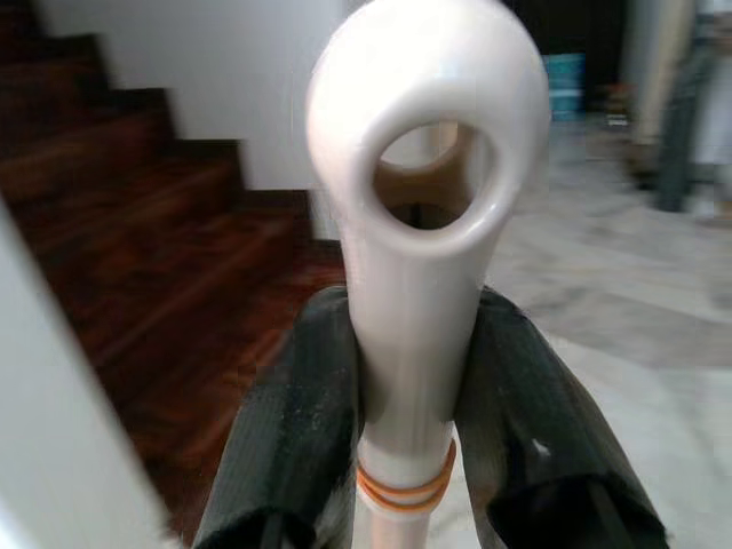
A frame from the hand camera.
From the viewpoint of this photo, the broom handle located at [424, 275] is 64mm away.
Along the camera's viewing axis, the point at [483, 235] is 63mm out.
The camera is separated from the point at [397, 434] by 90mm.
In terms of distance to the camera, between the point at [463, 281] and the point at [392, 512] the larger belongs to the point at [392, 512].
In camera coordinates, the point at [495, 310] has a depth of 81mm.
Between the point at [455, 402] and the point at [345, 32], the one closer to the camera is the point at [345, 32].
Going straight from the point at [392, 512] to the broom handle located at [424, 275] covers 70mm.
